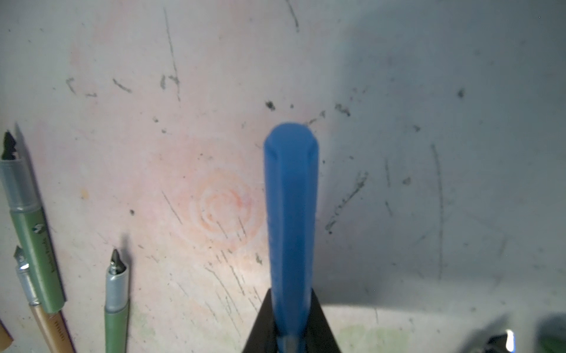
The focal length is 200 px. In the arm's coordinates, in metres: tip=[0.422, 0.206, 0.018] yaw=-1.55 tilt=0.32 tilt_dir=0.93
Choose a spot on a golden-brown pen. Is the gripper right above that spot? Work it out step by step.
Golden-brown pen: at (50, 322)
Spot straight below the gripper: (288, 291)
Gap right in the picture ≈ -0.184 m
Gap up in the picture ≈ -0.061 m
Picture right, in the arm's axes = (cos(yaw), sin(yaw)) = (cos(-1.55), sin(-1.55)) = (0.021, -1.000)
Picture up, in the arm's axes = (-sin(yaw), cos(yaw)) = (1.000, 0.021)
Move = gap right × picture right + gap up × picture up = -0.184 × (0.021, -1.000) + (-0.061) × (1.000, 0.021) = (-0.065, 0.183) m
Target = tip + move = (0.422, 0.206) + (-0.065, 0.183) = (0.357, 0.389) m
Distance to move = √((-0.065)² + 0.183²) = 0.194 m
Lined up (within 0.02 m)? 0.194 ≥ 0.02, so no
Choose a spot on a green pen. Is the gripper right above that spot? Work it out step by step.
Green pen: at (116, 306)
Spot straight below the gripper: (288, 291)
Gap right in the picture ≈ -0.108 m
Gap up in the picture ≈ -0.028 m
Picture right, in the arm's axes = (cos(yaw), sin(yaw)) = (cos(-1.55), sin(-1.55)) = (0.021, -1.000)
Picture up, in the arm's axes = (-sin(yaw), cos(yaw)) = (1.000, 0.021)
Move = gap right × picture right + gap up × picture up = -0.108 × (0.021, -1.000) + (-0.028) × (1.000, 0.021) = (-0.030, 0.107) m
Target = tip + move = (0.422, 0.206) + (-0.030, 0.107) = (0.392, 0.313) m
Distance to move = √((-0.030)² + 0.107²) = 0.111 m
Lined up (within 0.02 m)? 0.111 ≥ 0.02, so no
